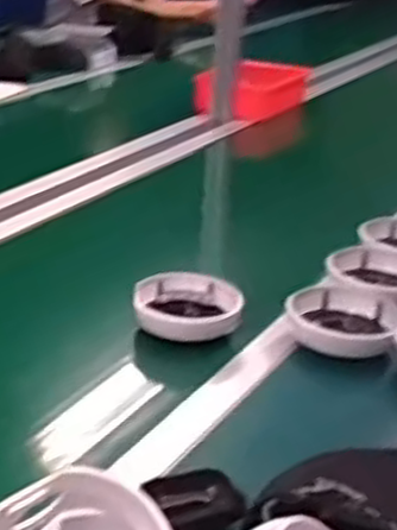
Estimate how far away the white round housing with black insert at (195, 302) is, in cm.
95.9
